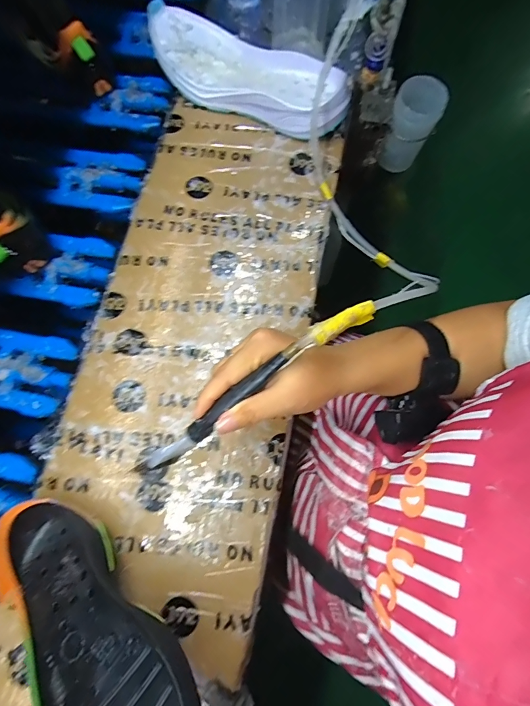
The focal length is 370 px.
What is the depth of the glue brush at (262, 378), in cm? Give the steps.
Opposite edges: (138, 470), (372, 301)
Actual span across the line of sight ≈ 21.1 cm
Apparent span = √((372 - 138)² + (470 - 301)²) = 289 px
Distance from the camera = focal length · actual span / apparent span = 370 · 21.1 / 289 = 27.0 cm
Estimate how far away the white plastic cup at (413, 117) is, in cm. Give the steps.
Opposite edges: (433, 76), (389, 172)
Actual span across the line of sight ≈ 17.3 cm
Apparent span = √((433 - 389)² + (172 - 76)²) = 106 px
Distance from the camera = focal length · actual span / apparent span = 370 · 17.3 / 106 = 60.4 cm
